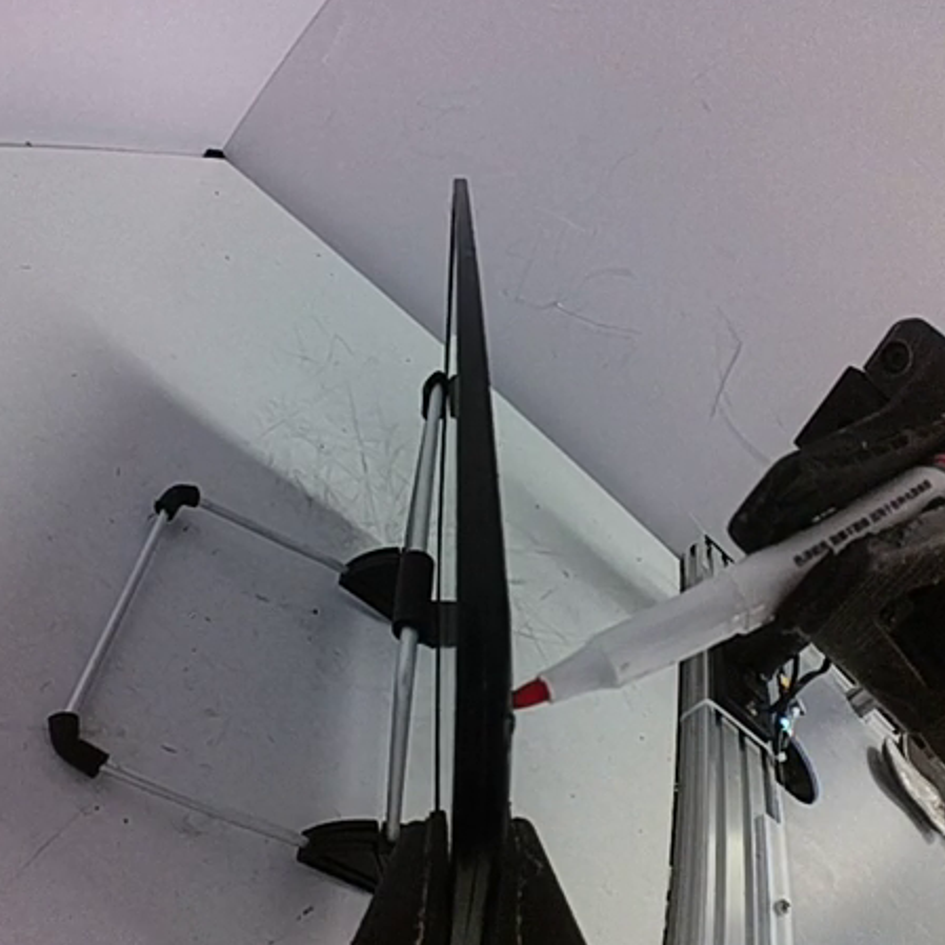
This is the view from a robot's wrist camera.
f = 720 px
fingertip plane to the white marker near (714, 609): 1.3 centimetres
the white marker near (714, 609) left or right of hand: right
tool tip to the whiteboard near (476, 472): 5.3 centimetres
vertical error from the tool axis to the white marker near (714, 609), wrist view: 3.2 centimetres up
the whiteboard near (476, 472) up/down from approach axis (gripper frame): 4.6 centimetres up
